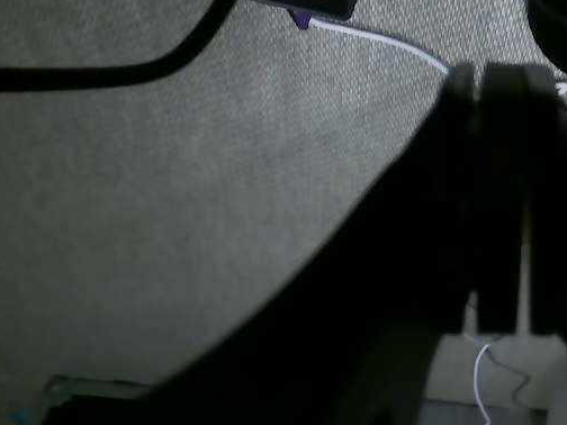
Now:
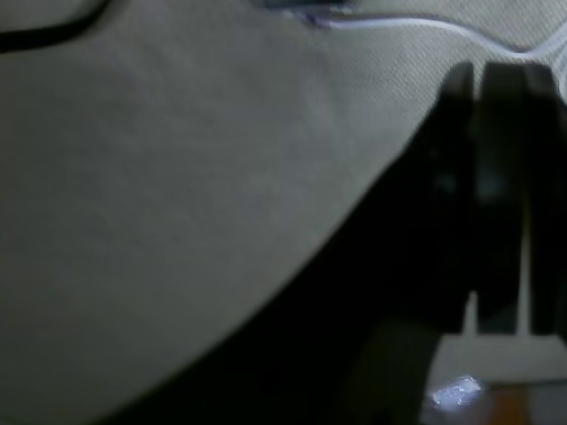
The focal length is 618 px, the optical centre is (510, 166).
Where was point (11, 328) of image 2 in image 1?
out of view
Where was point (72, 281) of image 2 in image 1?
out of view
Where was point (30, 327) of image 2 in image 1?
out of view
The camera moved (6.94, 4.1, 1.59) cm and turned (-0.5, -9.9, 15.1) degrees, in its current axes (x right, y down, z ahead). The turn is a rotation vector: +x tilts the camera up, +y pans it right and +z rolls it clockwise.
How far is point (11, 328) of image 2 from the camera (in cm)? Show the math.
Match in image 1: out of view, so can't triangulate
Estimated depth ~ 111.2 cm
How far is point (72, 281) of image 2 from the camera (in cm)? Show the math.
Match in image 1: out of view, so can't triangulate
Estimated depth ~ 102.1 cm
